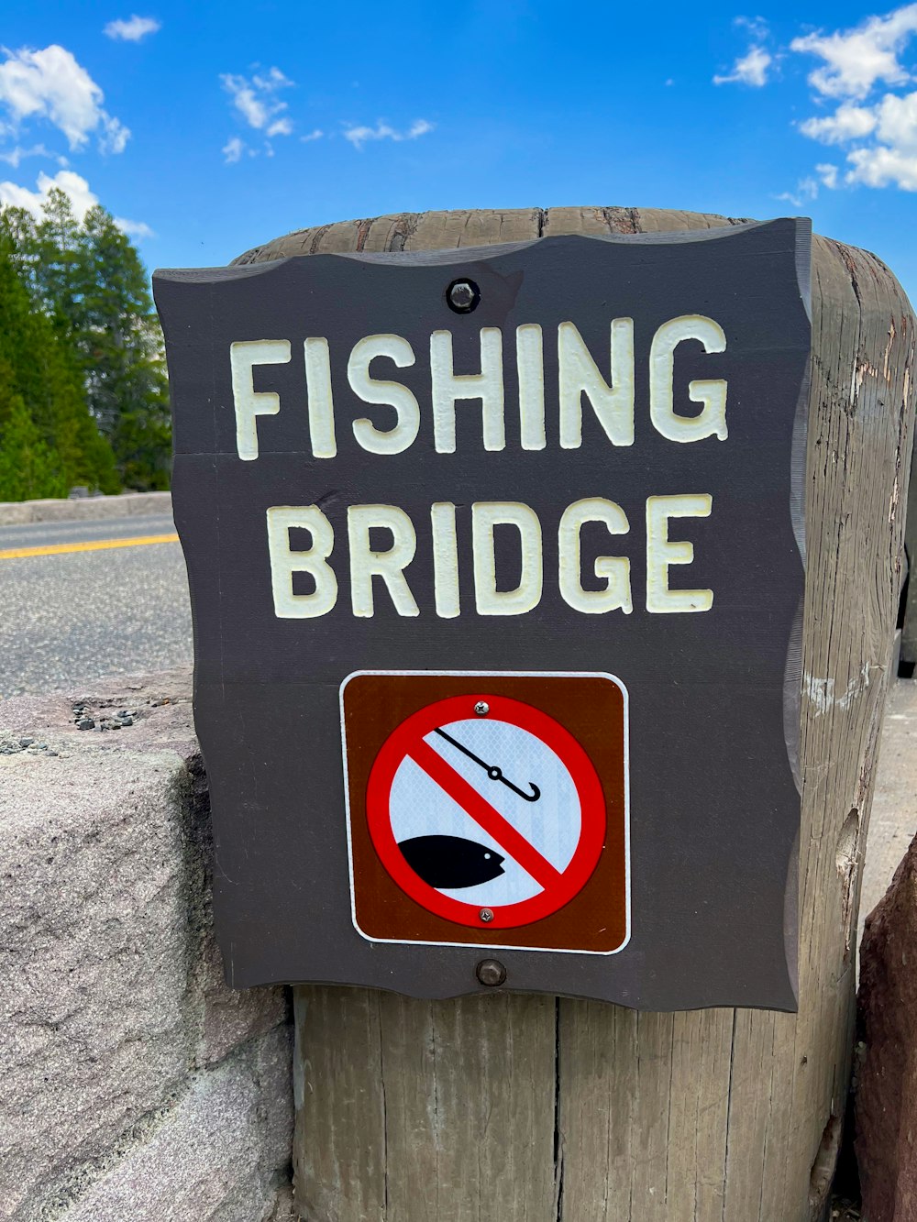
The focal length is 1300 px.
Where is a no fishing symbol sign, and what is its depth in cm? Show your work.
Position in the image: (487, 810)
Opposite edges: (343, 698), (626, 918)
Size in pixels = √((626 − 343)² + (918 − 698)²) = 358 px
Actual size ≈ 19.5 cm
Depth = focal length × actual size / size in pixels = 1300 × 19.5 / 358 = 70.8 cm
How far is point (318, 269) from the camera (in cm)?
67.6
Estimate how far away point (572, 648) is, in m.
0.678
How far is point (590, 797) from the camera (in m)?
0.693
